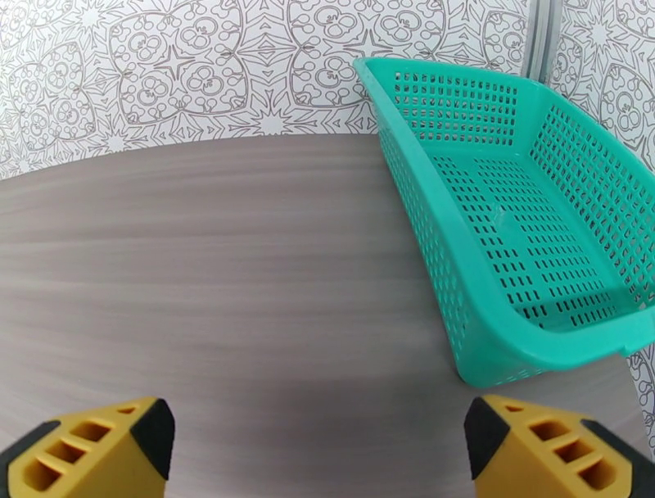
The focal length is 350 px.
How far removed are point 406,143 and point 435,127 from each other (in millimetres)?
220

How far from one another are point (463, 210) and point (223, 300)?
0.728ft

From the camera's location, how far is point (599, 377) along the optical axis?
0.17m

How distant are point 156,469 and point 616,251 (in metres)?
0.37

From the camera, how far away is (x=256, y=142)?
0.40 m

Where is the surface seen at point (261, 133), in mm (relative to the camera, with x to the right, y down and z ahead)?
(-87, -158, 436)

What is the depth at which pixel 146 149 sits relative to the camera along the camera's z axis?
1.329 ft

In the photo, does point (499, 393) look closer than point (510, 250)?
Yes

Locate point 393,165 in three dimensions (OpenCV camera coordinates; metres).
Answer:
(0.059, -0.078, 0.297)

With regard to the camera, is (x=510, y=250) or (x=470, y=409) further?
(x=510, y=250)

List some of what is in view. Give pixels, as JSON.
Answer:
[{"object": "green basket", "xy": [426, 205]}]

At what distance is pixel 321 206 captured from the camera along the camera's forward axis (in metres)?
0.30

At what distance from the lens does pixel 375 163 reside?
0.36 metres

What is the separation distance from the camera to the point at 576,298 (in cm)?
22.4

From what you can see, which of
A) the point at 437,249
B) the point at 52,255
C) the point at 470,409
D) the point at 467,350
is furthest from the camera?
the point at 52,255

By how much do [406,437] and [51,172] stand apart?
22.55 inches

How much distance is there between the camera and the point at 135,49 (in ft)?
1.09

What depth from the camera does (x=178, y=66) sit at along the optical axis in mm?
360
